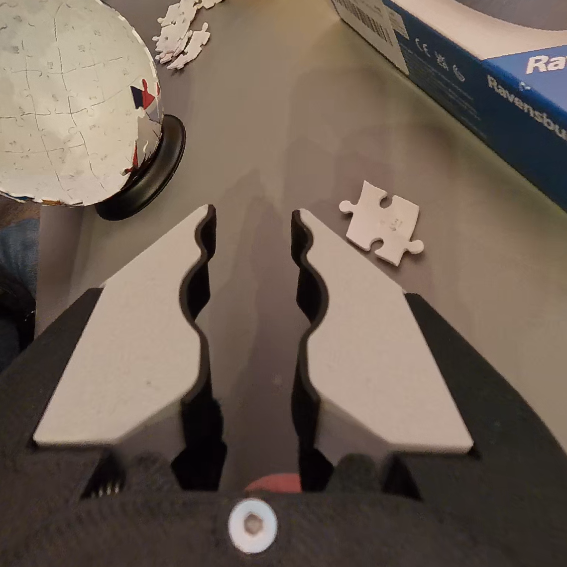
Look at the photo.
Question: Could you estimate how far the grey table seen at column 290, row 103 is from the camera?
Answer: about 225 millimetres

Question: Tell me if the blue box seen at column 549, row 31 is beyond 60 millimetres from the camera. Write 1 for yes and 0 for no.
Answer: 1

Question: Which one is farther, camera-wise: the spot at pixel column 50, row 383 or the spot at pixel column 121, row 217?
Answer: the spot at pixel column 121, row 217

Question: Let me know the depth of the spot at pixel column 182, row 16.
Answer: about 332 millimetres

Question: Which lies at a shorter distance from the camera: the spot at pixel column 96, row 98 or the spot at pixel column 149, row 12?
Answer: the spot at pixel column 96, row 98

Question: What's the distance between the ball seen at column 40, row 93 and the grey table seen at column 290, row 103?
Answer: about 170 millimetres

